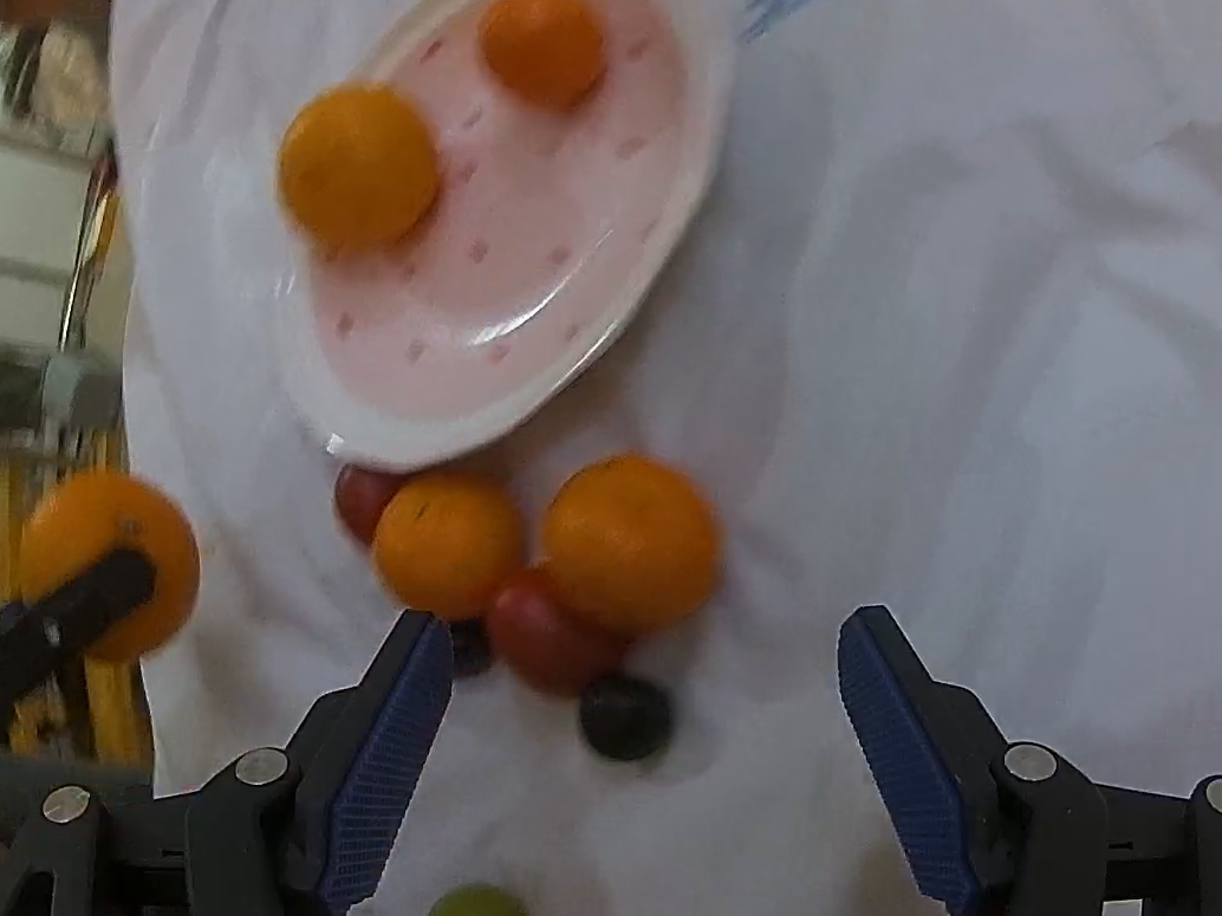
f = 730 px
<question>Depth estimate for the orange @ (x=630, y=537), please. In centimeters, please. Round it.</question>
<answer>16 cm</answer>
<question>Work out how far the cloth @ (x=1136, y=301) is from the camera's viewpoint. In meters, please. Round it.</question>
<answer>0.14 m</answer>
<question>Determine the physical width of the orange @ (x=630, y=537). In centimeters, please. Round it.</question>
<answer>4 cm</answer>
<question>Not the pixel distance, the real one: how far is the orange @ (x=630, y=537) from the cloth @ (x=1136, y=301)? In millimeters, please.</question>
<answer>129 mm</answer>
